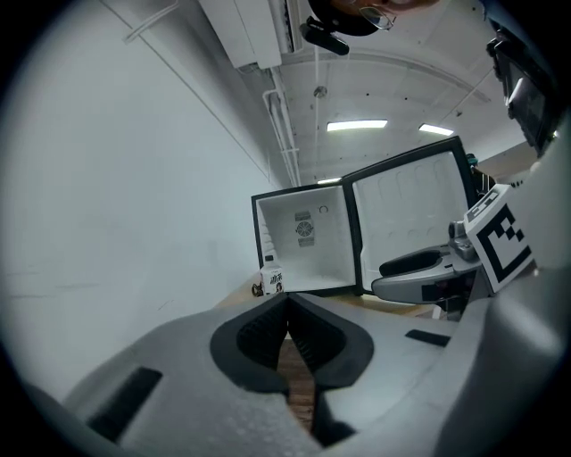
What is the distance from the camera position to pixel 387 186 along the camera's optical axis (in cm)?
35.8

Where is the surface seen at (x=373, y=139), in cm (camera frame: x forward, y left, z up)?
(335.4, -275.0, 279.9)

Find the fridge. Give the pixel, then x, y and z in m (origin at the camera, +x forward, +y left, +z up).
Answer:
(312, 240), at (0.740, -0.148, -0.069)

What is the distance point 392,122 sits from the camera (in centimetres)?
258.8

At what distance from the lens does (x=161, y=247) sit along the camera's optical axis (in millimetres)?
464

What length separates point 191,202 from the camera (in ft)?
2.211

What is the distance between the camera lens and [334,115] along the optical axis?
100.72 inches

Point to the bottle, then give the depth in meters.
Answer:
(273, 281), 0.447 meters

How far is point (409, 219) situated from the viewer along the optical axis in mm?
317

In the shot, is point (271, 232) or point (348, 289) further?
point (271, 232)

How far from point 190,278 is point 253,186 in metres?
1.429

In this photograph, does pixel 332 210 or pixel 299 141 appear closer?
pixel 332 210

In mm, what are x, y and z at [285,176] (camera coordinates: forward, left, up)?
(4217, 35, 1697)

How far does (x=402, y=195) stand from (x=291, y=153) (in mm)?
2912

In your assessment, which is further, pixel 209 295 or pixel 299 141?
pixel 299 141

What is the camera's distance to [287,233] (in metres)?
0.764

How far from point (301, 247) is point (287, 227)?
0.139 m

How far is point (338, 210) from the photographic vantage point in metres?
0.600

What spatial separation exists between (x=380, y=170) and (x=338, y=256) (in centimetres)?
48.8
